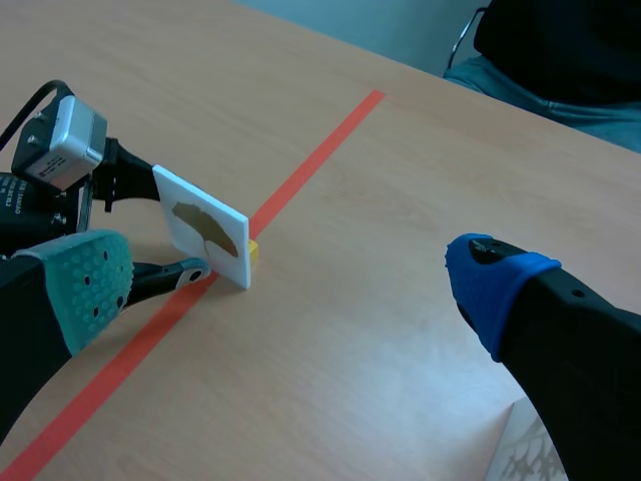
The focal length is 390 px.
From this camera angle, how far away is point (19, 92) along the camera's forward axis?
0.500 metres

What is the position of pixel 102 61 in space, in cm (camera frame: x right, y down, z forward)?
(-32.1, -25.4, 55.5)

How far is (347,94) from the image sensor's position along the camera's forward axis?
0.557 metres

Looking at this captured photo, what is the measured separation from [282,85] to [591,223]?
43.4 cm

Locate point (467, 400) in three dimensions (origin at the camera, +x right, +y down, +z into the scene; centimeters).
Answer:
(11.6, 13.3, 32.0)

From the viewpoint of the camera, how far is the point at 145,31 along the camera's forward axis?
61.2cm

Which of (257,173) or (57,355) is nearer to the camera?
(57,355)

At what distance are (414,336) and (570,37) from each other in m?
0.678

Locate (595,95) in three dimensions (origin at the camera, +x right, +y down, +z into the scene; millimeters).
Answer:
(515, -274, 740)

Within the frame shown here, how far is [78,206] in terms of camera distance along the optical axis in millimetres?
265

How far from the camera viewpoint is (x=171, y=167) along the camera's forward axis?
44.4cm

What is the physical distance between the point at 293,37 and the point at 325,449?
599 mm

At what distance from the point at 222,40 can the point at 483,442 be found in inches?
24.96

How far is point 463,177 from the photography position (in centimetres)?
47.7

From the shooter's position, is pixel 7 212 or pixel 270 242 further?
pixel 270 242

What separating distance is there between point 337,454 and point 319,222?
8.58 inches

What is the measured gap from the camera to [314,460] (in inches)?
11.21

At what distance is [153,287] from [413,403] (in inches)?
8.68

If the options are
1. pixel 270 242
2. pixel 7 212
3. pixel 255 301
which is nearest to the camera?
pixel 7 212

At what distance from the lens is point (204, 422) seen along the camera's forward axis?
0.292 metres

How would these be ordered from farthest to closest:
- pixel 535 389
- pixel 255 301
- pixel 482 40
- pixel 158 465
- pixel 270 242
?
pixel 482 40
pixel 270 242
pixel 255 301
pixel 158 465
pixel 535 389

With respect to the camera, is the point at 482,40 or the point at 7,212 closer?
the point at 7,212

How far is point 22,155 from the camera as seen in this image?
0.741 feet
